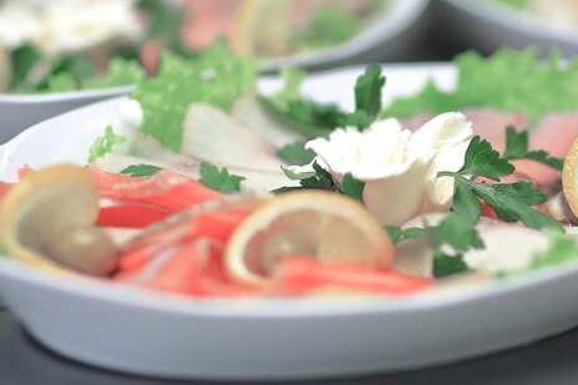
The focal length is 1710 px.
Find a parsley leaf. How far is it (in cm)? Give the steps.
Location: (328, 112)
Endpoints: (269, 110), (380, 99)
Size in pixels = √((380 − 269)² + (110 − 99)²) = 112 px
Real size ≈ 4.6 cm
Distance from the camera = focal length × real size / size in pixels = 1710 × 4.6 / 112 = 70.2 cm
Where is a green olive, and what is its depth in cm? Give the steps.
Location: (84, 251)
Endpoints: (47, 242), (118, 258)
Size in pixels = √((118 − 47)² + (258 − 242)²) = 73 px
Real size ≈ 2.4 cm
Distance from the camera = focal length × real size / size in pixels = 1710 × 2.4 / 73 = 56.2 cm
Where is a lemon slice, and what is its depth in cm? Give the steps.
Location: (305, 236)
Endpoints: (227, 244), (381, 227)
Size in pixels = √((381 − 227)² + (244 − 227)²) = 155 px
Real size ≈ 5.1 cm
Distance from the camera = focal length × real size / size in pixels = 1710 × 5.1 / 155 = 56.3 cm
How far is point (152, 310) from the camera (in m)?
0.521
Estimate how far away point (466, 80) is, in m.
0.751
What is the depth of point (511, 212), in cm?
61.4
